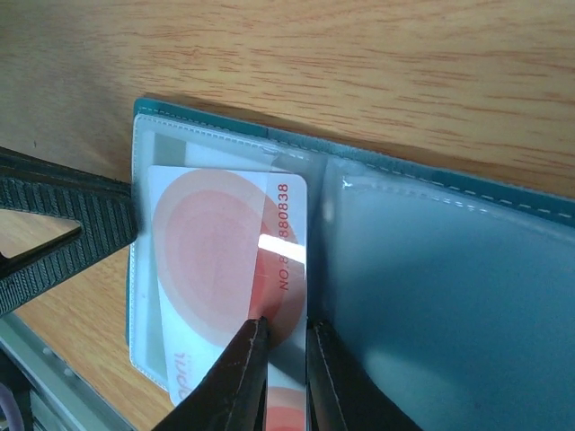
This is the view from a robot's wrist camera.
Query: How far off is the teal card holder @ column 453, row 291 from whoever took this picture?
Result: approximately 7.2 cm
